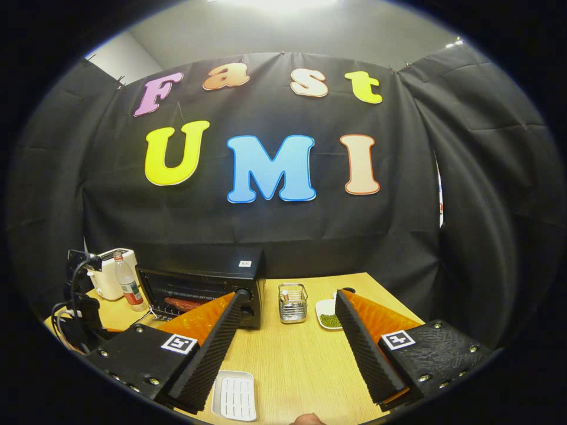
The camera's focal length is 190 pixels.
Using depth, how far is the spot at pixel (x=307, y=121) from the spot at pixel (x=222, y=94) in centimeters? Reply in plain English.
A string stretched from the spot at pixel (x=307, y=121) to the spot at pixel (x=222, y=94) would measure 42.4cm.
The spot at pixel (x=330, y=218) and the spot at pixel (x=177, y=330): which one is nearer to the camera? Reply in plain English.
Of the spot at pixel (x=177, y=330) and the spot at pixel (x=330, y=218), the one nearer the lens is the spot at pixel (x=177, y=330).
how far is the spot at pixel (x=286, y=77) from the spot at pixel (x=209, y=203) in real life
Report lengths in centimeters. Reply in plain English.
The spot at pixel (x=209, y=203) and the spot at pixel (x=286, y=77) sit about 75.5cm from each other.
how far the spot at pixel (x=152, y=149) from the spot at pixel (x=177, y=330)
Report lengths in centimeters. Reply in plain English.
The 3D distance between the spot at pixel (x=152, y=149) and the spot at pixel (x=177, y=330) comes to 89.5cm.
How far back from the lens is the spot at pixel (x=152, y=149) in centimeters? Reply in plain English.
Along the camera's viewing axis, the spot at pixel (x=152, y=149) is 67.1cm out.
